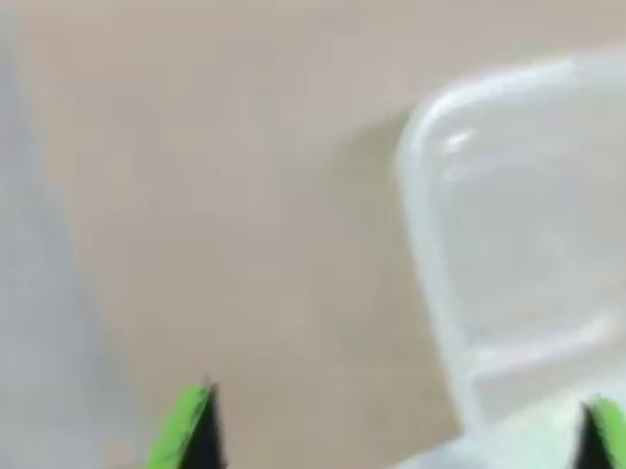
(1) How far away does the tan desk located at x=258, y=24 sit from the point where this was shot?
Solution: ~39.0 centimetres.
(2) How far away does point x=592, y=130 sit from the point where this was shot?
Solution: ~41.6 centimetres.
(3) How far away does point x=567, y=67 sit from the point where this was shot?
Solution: ~41.2 centimetres.
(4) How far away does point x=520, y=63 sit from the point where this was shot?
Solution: ~40.8 centimetres.
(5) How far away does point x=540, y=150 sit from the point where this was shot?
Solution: ~41.2 centimetres.
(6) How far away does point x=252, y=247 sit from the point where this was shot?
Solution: ~39.5 centimetres.
